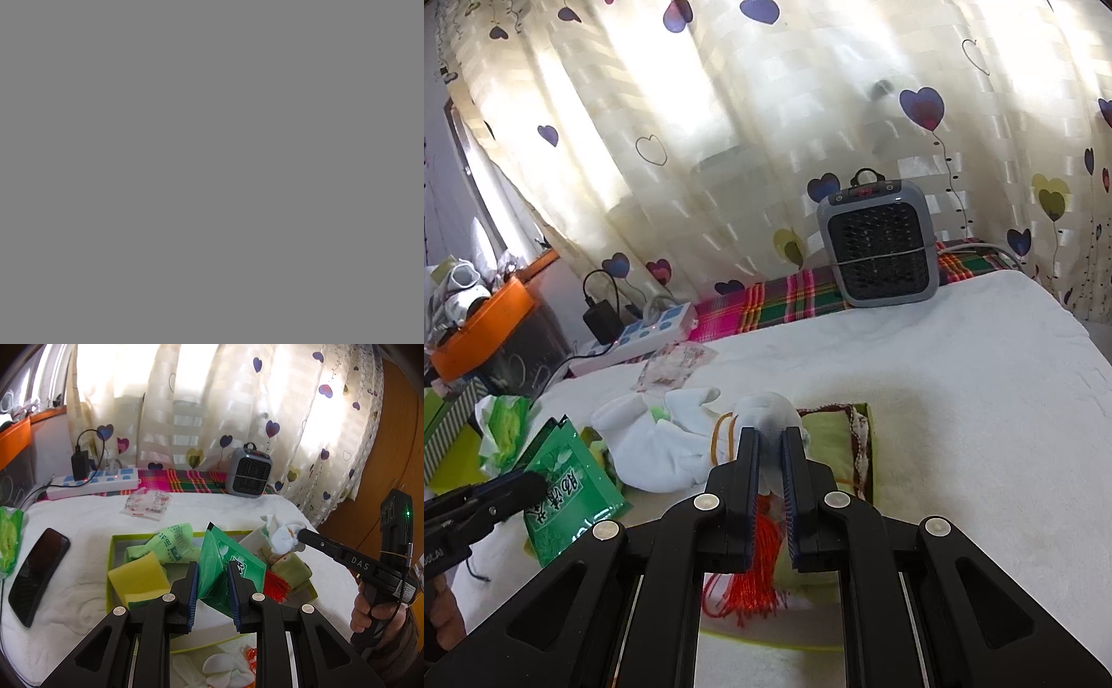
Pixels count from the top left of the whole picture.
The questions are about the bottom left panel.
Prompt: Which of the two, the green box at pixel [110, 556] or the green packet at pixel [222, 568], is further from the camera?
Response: The green box sits farther back.

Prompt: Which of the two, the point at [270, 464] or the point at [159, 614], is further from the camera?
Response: The point at [270, 464] sits farther back.

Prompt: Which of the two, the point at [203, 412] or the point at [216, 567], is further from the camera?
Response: The point at [203, 412] sits farther back.

